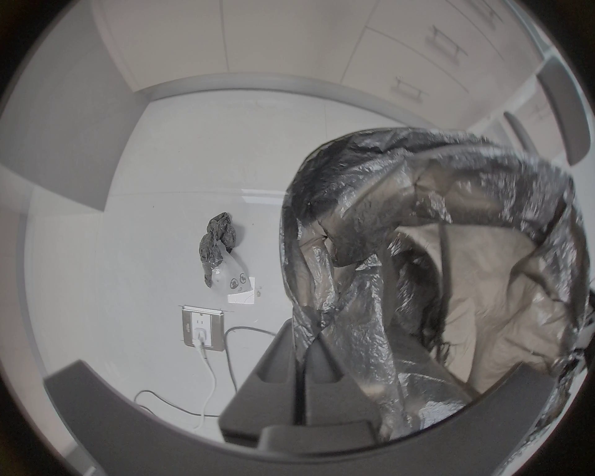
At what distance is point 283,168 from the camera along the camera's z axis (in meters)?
0.447

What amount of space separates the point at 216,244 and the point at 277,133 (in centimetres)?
39.1

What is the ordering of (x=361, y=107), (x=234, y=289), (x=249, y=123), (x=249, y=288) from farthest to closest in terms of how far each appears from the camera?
1. (x=361, y=107)
2. (x=249, y=123)
3. (x=249, y=288)
4. (x=234, y=289)

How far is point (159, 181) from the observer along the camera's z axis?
1.255ft

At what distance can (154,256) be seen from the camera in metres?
0.357

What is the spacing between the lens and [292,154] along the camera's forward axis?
0.458 meters

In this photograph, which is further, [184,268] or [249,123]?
[249,123]

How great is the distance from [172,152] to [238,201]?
306 millimetres

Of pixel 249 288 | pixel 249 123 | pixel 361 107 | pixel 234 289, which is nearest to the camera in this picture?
pixel 234 289

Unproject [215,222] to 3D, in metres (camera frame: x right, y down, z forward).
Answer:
(-0.178, -0.035, 0.322)

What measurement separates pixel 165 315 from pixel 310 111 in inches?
32.10

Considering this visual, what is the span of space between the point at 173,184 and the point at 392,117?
917 mm

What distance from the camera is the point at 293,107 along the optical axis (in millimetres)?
488

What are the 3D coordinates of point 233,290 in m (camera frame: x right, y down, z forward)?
(-0.142, 0.116, 0.332)

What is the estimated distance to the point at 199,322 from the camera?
354 mm

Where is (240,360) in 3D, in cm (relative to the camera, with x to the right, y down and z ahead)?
(-15.7, 33.3, 35.7)

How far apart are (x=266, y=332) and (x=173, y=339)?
27.7 centimetres

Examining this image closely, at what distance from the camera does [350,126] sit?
51.4 cm

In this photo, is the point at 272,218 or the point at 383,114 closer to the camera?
the point at 272,218

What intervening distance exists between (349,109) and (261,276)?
708 mm

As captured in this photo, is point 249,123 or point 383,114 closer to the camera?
point 249,123

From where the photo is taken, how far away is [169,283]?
0.356 m

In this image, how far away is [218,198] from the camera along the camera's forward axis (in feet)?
1.335
